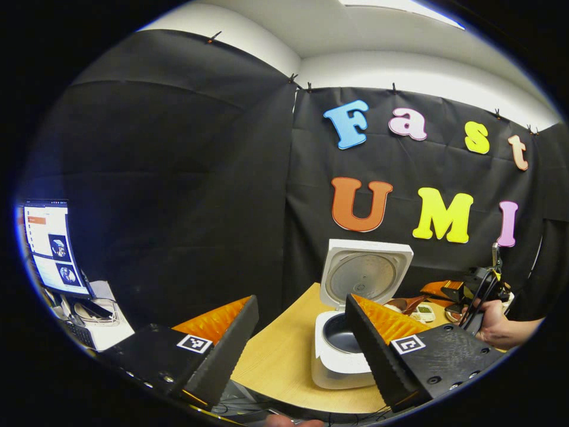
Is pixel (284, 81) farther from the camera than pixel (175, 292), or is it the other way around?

pixel (284, 81)

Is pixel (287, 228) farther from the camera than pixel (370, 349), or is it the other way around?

pixel (287, 228)

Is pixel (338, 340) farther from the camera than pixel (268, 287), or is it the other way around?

pixel (268, 287)

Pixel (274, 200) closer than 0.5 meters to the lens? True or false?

false

